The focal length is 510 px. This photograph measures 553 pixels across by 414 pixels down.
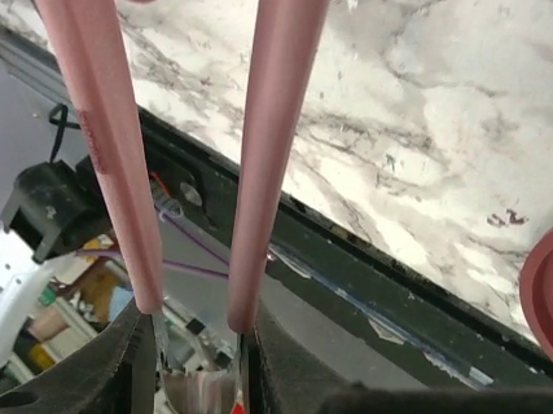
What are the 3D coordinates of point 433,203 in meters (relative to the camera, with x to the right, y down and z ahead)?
(0.088, -0.002, 0.298)

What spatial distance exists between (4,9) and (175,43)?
30.9 centimetres

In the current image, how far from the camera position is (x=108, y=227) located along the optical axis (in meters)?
0.511

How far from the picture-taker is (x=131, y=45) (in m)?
0.408

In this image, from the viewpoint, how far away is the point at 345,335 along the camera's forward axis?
50.7 centimetres

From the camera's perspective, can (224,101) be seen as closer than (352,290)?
Yes

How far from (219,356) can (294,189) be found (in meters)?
0.688

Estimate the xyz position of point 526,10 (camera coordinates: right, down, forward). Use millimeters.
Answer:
(90, -71, 196)

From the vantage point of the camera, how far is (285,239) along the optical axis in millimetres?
463

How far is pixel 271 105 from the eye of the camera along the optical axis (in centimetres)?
7.3

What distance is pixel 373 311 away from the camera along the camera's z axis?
437mm

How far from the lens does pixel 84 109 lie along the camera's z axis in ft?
0.246

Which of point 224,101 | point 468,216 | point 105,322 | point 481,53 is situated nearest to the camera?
point 481,53

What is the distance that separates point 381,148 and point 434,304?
0.141m

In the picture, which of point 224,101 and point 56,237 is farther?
point 56,237

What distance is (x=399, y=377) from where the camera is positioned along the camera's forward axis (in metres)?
0.484

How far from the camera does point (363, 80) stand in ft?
0.888

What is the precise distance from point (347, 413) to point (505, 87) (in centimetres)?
21.6

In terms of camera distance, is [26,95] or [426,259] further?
[26,95]

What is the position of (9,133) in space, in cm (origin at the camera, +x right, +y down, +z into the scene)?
(-39.8, -11.0, 72.5)

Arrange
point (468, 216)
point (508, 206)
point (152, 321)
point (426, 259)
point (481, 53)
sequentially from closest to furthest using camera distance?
point (152, 321)
point (481, 53)
point (508, 206)
point (468, 216)
point (426, 259)

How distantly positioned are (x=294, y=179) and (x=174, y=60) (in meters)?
0.126

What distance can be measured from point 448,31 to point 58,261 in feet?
1.371
